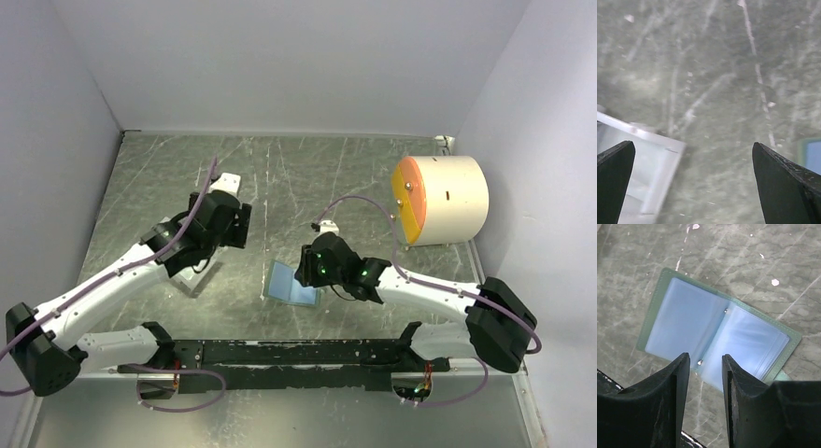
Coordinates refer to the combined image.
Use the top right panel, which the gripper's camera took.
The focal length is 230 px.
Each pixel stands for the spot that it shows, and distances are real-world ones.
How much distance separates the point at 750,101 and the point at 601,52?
249 mm

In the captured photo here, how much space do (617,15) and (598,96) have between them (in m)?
0.13

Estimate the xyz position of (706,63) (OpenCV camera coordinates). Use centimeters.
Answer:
(-0.4, -7.4, 34.8)

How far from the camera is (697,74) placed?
34.8 centimetres

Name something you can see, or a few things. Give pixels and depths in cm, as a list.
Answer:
- shallow white tray (610,121): 27.0 cm

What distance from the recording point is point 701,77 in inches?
13.66

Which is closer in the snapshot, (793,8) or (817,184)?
(817,184)

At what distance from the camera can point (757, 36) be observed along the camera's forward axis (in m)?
0.35

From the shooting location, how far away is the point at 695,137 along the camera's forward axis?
34.0cm

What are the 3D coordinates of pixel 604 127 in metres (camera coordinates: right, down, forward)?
(-0.161, 0.023, 0.347)

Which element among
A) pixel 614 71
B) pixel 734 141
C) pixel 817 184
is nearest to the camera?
pixel 817 184

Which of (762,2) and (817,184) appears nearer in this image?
(817,184)

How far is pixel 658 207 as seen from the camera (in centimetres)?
30.5

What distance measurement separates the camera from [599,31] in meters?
0.37

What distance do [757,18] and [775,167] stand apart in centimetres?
30.0

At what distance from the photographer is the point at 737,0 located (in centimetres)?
35.3

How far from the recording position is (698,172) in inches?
13.18

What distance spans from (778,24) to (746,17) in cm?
4.9
